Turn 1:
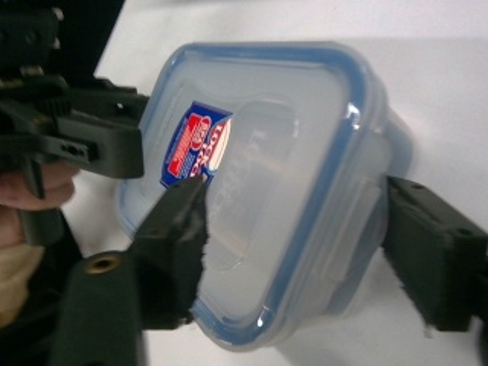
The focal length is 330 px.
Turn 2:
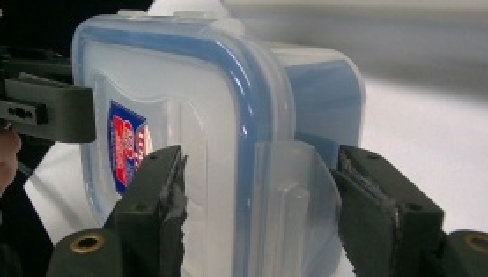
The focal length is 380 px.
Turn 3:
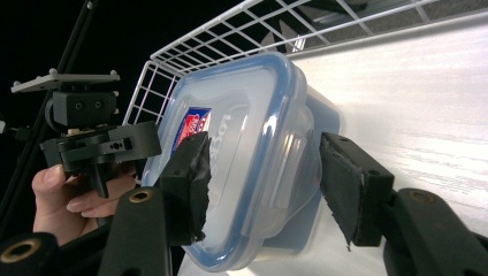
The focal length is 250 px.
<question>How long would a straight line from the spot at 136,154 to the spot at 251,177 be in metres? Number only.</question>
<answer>0.108</answer>
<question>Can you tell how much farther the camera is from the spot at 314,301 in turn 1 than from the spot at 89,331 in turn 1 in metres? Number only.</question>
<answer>0.036</answer>
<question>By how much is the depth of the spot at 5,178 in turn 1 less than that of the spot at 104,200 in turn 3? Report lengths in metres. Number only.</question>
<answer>0.046</answer>
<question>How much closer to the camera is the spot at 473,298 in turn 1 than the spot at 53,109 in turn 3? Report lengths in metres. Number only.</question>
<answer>0.152</answer>
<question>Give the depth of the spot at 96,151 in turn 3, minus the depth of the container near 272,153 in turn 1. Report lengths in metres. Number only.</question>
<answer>0.077</answer>
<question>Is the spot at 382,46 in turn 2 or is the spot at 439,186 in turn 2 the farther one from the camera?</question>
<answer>spot at 382,46 in turn 2</answer>
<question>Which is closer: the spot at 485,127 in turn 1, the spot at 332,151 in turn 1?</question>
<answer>spot at 332,151 in turn 1</answer>
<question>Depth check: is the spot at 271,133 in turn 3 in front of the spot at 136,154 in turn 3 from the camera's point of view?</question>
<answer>Yes.</answer>
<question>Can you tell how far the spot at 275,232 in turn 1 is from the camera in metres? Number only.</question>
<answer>0.087</answer>
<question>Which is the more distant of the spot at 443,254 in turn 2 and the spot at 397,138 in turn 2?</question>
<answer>spot at 397,138 in turn 2</answer>
